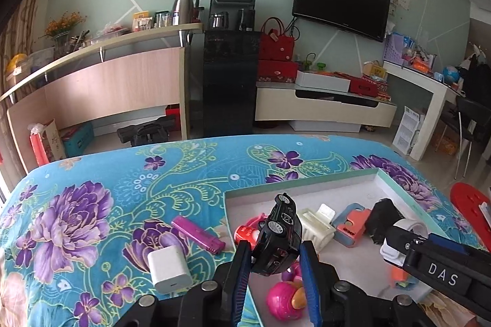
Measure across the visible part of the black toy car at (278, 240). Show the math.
True span ~ 5.5 cm
Edges: (268, 276), (291, 198)
Apparent span = sqrt((291 - 268)**2 + (276 - 198)**2) = 81 px
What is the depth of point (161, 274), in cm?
17.9
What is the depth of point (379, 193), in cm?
35.5
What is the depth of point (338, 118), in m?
1.51
